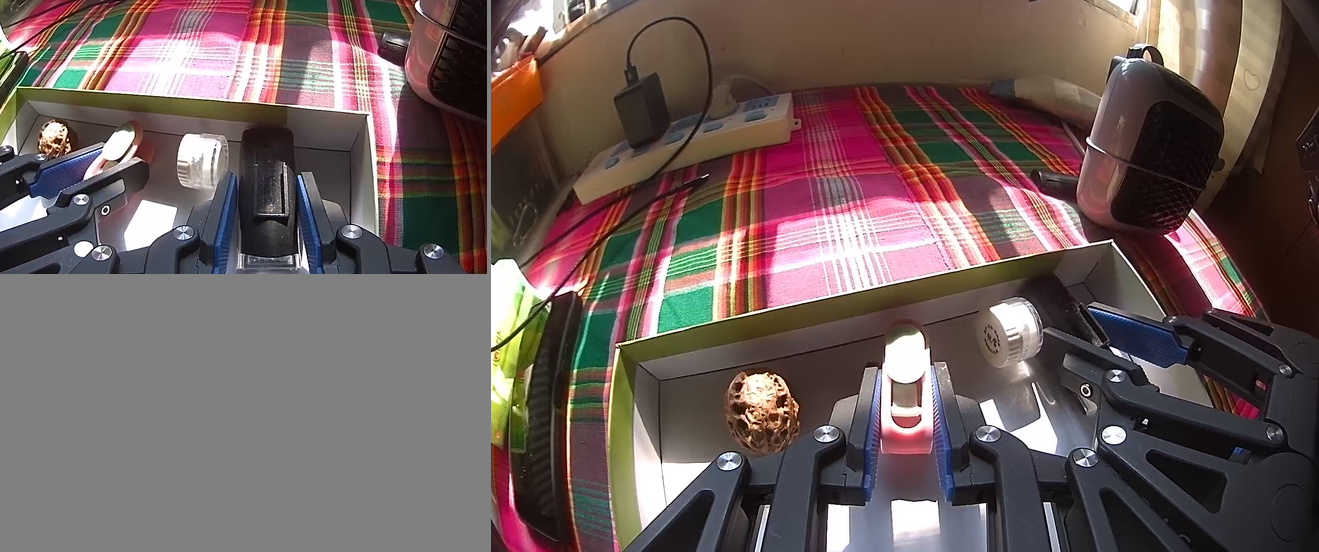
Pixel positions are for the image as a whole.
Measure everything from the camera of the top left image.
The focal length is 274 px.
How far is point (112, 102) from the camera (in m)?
0.14
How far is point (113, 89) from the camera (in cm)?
18.1
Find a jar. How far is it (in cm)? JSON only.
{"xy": [202, 160], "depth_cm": 11.5}
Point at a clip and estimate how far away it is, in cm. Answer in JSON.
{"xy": [124, 143], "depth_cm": 13.0}
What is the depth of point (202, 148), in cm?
11.9
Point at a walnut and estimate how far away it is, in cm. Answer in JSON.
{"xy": [54, 138], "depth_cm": 12.8}
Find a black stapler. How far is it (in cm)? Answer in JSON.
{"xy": [268, 192], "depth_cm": 10.9}
